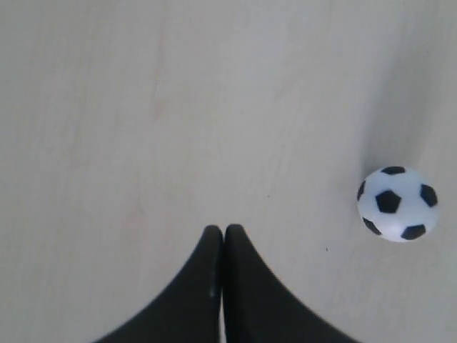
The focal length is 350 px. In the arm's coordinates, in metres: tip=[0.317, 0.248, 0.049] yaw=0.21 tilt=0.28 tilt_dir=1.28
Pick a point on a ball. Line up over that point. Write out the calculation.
Ball: pixel (397, 204)
Where the gripper would land: (208, 207)
Gap right in the image ≈ 0.080 m
Gap up in the image ≈ 0.009 m
Image right, in the arm's axes = (cos(yaw), sin(yaw)) = (cos(0.21), sin(0.21)) = (0.978, 0.208)
Image up, in the arm's axes = (-sin(yaw), cos(yaw)) = (-0.208, 0.978)
Move = gap right × image right + gap up × image up = 0.080 × (0.978, 0.208) + 0.009 × (-0.208, 0.978) = (0.076, 0.025) m
Target = tip + move = (0.317, 0.248) + (0.076, 0.025) = (0.393, 0.273) m
Length of the move = √(0.076² + 0.025²) = 0.080 m
Lined up before moving (within 0.02 m)? 0.080 ≥ 0.02, so no
